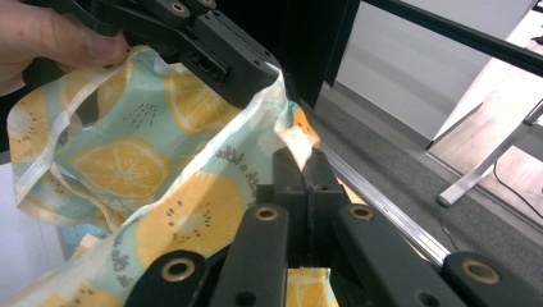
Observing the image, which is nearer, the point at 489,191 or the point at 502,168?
the point at 489,191

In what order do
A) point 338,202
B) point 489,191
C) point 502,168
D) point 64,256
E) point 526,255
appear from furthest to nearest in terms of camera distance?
1. point 502,168
2. point 489,191
3. point 526,255
4. point 64,256
5. point 338,202

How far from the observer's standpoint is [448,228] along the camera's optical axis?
1281mm

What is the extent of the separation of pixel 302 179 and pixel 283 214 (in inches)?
0.81

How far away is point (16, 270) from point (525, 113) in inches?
114.19

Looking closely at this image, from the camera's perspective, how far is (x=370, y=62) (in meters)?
1.719

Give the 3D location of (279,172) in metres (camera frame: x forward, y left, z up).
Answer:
(0.092, -0.003, -0.006)

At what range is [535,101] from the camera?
2249 millimetres

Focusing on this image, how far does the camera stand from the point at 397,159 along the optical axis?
1571 millimetres

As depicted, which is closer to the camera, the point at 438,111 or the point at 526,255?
the point at 526,255

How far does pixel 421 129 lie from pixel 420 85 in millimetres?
268

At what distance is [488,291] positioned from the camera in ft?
0.159

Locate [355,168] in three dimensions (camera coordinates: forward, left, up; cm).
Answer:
(149.0, -45.1, -8.1)

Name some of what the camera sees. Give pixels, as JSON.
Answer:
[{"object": "bag", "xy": [128, 166]}]

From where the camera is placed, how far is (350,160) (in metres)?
1.526

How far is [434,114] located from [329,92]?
2.247 feet

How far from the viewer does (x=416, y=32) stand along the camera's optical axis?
1.436 meters

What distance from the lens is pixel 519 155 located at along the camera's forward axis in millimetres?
1717
